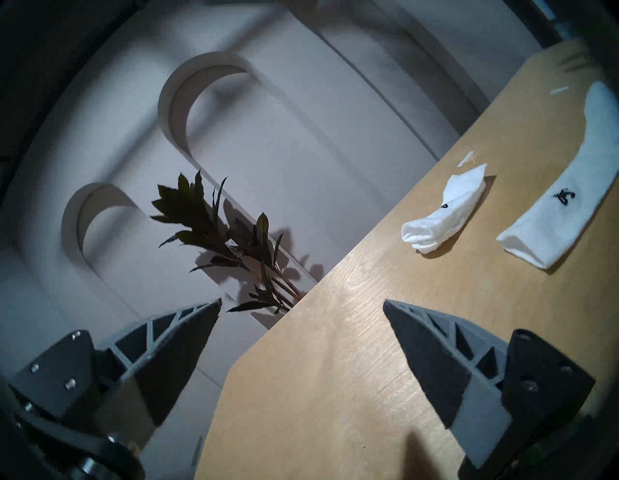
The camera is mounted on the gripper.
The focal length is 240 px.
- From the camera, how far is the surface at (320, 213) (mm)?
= 1840
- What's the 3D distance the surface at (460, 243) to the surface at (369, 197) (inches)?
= 65.2
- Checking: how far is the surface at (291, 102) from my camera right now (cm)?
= 155.7
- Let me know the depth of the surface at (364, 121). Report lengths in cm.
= 160.1
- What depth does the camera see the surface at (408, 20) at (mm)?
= 1585
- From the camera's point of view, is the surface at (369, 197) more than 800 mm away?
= yes
